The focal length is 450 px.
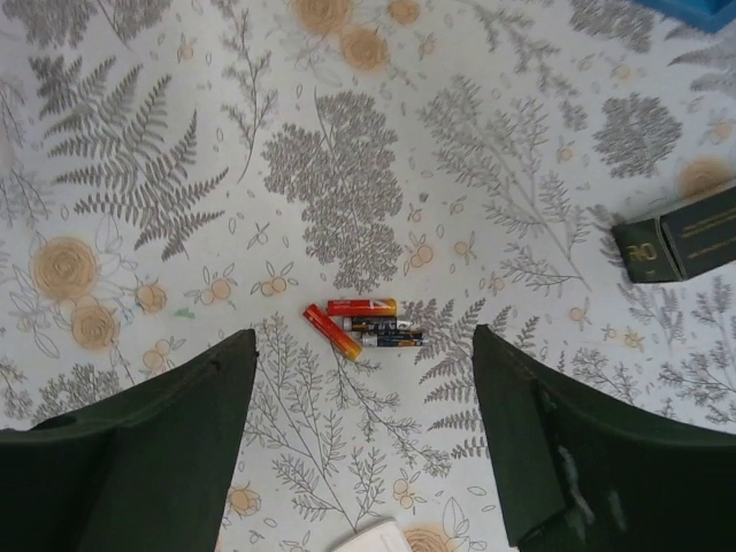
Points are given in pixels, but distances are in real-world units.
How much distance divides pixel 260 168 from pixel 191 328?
0.363 ft

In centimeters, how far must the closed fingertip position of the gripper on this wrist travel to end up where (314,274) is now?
14.6

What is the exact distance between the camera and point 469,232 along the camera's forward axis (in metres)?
0.30

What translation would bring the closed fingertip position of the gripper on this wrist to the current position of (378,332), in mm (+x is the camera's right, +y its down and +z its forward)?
(8, 13, 133)

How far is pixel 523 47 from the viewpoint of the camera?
0.997 ft

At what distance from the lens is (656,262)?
0.27 meters

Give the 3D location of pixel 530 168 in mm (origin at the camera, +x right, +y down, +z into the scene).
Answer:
(108, -75, 300)

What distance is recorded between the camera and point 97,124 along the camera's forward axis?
11.29 inches

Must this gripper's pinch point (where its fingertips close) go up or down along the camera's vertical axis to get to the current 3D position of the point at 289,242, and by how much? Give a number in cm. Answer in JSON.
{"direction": "up", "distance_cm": 4.4}

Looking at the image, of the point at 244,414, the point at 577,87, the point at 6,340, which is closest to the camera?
the point at 244,414

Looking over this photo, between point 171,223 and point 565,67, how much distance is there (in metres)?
0.28

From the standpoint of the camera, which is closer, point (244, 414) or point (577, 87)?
point (244, 414)

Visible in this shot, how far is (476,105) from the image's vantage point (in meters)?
0.30

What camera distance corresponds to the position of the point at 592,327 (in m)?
0.30

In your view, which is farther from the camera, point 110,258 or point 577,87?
point 577,87

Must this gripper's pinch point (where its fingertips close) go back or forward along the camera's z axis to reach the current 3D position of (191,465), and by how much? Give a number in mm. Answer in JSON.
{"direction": "back", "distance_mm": 54}

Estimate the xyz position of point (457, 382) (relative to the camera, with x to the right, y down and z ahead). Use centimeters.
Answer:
(5.7, 6.5, 29.1)

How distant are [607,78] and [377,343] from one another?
0.783ft

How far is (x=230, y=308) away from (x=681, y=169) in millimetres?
316

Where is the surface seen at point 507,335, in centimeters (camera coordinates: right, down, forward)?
(9.1, 3.5, 29.4)

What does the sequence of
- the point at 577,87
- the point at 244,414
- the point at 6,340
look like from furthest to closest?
the point at 577,87
the point at 6,340
the point at 244,414

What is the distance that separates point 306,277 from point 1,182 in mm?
201

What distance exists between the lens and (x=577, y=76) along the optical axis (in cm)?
30.5

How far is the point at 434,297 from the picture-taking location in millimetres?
293

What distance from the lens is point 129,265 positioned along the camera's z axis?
28.4 centimetres

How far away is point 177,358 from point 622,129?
331 millimetres
